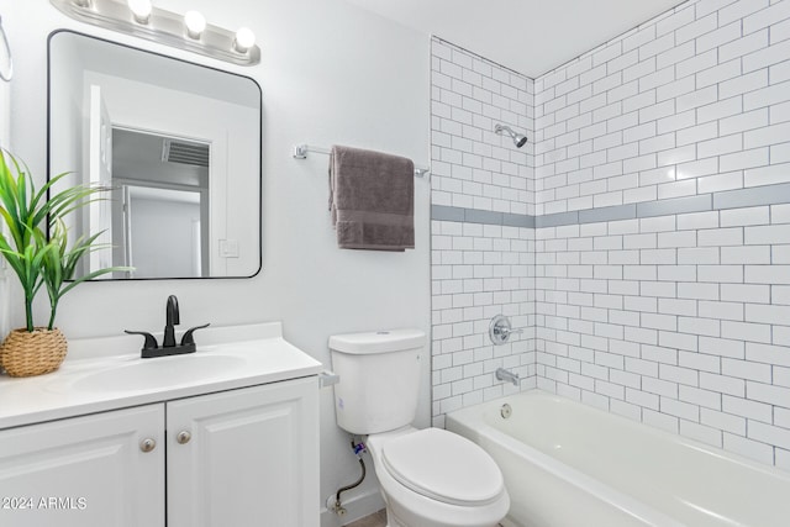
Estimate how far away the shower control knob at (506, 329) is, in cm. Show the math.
Endpoints: (494, 345), (520, 328)
True size ≈ 19.4 cm
Size in the image = √((520 − 494)² + (345 − 328)²) = 31 px
Focal length ≈ 370 px
Distance from the camera = focal length × true size / size in the image = 370 × 19.4 / 31 = 231.5 cm
